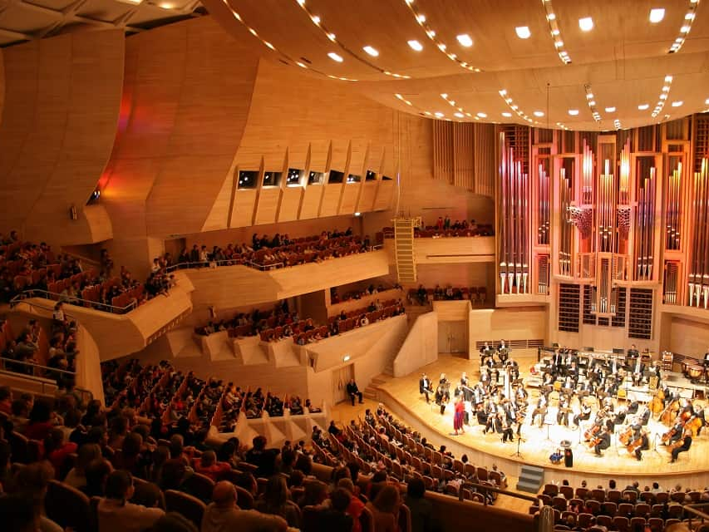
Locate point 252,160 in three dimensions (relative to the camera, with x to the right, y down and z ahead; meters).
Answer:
(-2.52, -2.62, 16.53)

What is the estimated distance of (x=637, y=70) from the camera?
9286 mm

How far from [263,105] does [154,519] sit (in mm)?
13701

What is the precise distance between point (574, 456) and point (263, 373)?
749 centimetres

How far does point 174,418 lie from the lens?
11.6 meters

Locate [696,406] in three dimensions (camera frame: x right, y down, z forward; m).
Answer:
(7.96, 3.26, 15.41)

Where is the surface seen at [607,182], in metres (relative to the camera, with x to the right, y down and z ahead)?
(6.95, -2.30, 18.24)

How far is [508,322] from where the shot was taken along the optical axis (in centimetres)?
2059

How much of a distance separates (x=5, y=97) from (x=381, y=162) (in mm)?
10799

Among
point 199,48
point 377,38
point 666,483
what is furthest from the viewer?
point 199,48

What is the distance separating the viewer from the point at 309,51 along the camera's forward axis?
350 inches

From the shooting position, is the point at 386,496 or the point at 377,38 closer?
the point at 386,496

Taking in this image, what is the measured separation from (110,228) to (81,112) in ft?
9.21

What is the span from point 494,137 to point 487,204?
2.50 m

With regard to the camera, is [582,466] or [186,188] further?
[186,188]

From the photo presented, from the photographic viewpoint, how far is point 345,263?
19.4 metres

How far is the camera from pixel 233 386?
15495 millimetres

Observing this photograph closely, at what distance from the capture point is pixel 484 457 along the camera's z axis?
13738mm

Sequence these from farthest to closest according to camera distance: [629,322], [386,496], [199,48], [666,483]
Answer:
[629,322] → [199,48] → [666,483] → [386,496]

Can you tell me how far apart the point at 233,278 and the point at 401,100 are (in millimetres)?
6562

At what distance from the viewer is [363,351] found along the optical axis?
61.7ft

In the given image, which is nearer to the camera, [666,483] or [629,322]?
[666,483]

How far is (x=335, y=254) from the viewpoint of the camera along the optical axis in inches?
765
